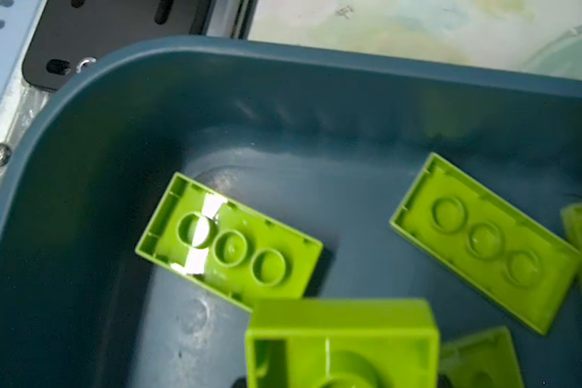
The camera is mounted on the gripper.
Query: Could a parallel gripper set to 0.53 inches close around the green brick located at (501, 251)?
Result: No
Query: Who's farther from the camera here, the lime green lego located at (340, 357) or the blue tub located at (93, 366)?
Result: The blue tub
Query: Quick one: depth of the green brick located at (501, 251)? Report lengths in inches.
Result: 7.1 inches
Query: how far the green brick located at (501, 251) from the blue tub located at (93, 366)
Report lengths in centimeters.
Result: 15.6 centimeters
